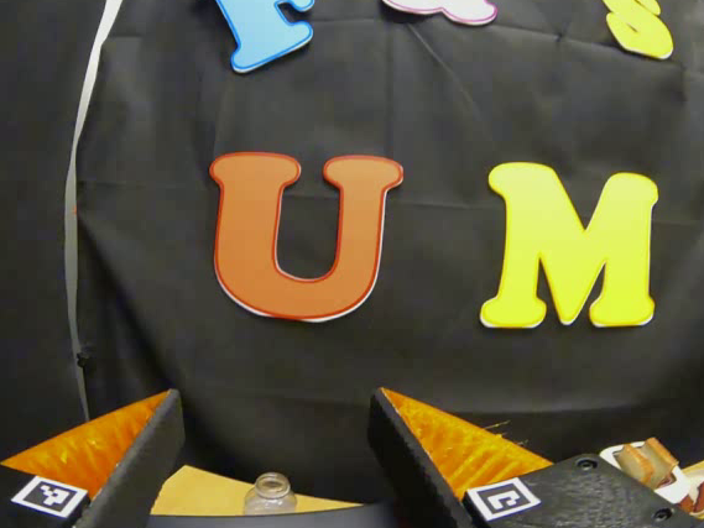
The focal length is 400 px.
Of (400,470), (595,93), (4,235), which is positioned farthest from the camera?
(595,93)

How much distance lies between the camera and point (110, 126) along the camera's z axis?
0.578m

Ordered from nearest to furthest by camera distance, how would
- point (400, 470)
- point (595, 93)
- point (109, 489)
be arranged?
point (109, 489) < point (400, 470) < point (595, 93)

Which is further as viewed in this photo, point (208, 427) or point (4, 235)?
point (208, 427)

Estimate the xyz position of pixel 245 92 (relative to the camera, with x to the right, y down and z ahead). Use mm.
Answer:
(-178, -339, 607)

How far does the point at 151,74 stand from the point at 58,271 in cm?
45.4

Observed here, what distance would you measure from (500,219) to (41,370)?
809 millimetres

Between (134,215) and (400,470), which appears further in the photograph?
(134,215)

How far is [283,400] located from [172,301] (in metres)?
0.254

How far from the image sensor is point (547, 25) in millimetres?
550

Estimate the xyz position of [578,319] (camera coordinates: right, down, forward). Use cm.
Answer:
(36.3, 10.5, 55.1)

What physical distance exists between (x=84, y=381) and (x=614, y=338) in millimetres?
965

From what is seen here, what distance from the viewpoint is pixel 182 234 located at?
598mm

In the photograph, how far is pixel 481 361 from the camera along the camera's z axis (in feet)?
1.848

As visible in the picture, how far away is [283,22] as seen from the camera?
1.974 ft

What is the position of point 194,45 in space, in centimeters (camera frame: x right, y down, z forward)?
(-28.5, -47.2, 59.8)

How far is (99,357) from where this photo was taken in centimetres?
61.3

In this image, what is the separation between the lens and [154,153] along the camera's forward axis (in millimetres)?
597

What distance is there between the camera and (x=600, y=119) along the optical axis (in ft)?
1.782

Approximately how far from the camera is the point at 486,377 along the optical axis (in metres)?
0.562

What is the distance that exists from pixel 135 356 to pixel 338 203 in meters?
0.472

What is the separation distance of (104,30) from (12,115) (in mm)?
352
